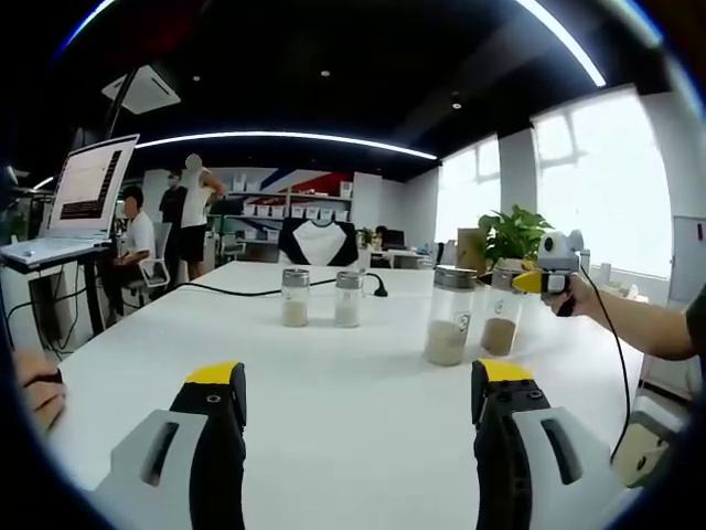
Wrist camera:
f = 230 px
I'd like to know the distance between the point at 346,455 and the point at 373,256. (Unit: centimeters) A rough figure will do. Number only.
342
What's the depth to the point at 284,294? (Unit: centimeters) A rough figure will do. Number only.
35
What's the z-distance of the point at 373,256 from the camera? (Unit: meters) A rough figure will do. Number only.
3.53
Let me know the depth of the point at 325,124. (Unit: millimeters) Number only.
3212
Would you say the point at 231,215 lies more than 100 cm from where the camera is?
yep
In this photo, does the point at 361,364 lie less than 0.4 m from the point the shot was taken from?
yep
